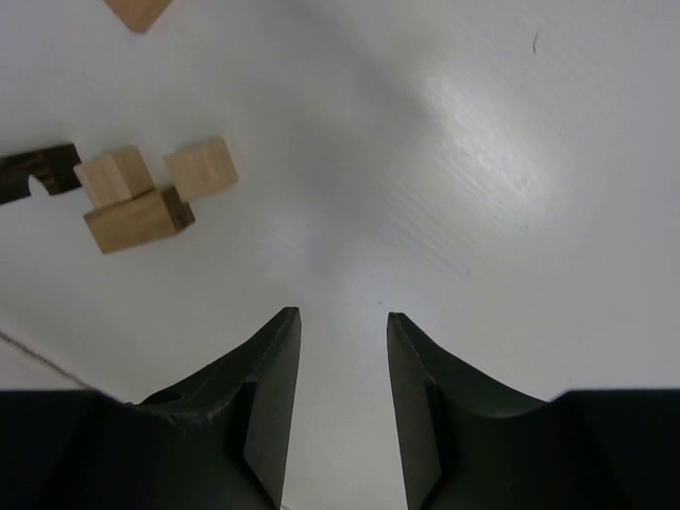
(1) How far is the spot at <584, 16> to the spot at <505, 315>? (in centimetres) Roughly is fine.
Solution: 19 centimetres
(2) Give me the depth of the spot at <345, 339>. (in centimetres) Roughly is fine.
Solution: 33 centimetres
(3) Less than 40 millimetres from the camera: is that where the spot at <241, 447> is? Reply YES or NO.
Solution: NO
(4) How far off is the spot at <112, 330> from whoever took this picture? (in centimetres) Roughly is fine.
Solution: 34 centimetres
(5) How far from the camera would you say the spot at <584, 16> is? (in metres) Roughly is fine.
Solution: 0.23 metres
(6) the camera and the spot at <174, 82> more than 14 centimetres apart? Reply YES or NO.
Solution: YES
